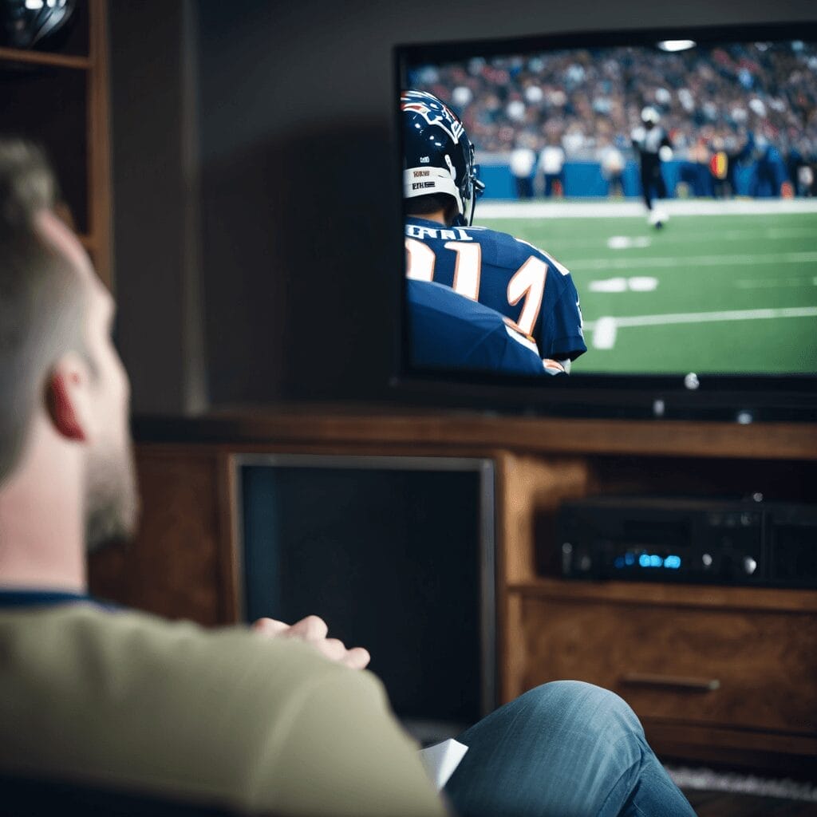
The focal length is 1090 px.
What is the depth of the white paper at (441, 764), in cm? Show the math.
Edges: (466, 745), (438, 789)
Actual span ≈ 5.2 cm
Apparent span = √((466 - 438)² + (789 - 745)²) = 52 px
Distance from the camera = focal length × actual span / apparent span = 1090 × 5.2 / 52 = 109.0 cm
